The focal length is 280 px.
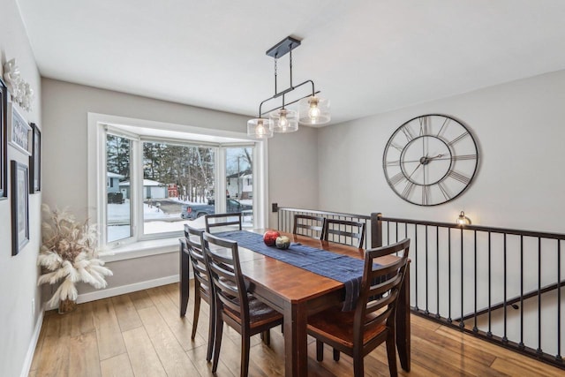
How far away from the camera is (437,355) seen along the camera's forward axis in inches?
81.9

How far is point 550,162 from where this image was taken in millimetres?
2834

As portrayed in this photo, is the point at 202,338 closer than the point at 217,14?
No

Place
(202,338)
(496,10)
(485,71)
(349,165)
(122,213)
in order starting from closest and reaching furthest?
(496,10), (202,338), (485,71), (122,213), (349,165)

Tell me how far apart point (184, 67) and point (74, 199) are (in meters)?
1.86

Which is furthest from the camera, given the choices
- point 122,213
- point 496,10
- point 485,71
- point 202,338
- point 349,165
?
point 349,165

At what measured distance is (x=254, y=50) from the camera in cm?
233

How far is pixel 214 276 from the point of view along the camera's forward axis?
6.21ft

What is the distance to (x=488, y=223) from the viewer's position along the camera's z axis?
3.27 m

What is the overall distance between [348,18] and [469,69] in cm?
161

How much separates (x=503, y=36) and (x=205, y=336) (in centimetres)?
339

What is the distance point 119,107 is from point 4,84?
6.56 feet

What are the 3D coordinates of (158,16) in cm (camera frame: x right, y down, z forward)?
(-83, -115, 187)

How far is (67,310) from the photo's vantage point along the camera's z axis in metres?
2.83

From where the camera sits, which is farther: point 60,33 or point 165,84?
point 165,84

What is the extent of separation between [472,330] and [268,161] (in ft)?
11.0

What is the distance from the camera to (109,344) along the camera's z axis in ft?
7.48

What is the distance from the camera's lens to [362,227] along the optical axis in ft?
8.10

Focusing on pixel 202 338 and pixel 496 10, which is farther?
pixel 202 338

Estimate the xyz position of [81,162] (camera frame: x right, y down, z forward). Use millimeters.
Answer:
(-2192, -289, 3045)

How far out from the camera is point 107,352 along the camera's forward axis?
7.14 feet

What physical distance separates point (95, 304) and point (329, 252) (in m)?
2.65

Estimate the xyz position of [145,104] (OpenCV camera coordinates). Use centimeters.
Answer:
(-170, -104, 346)
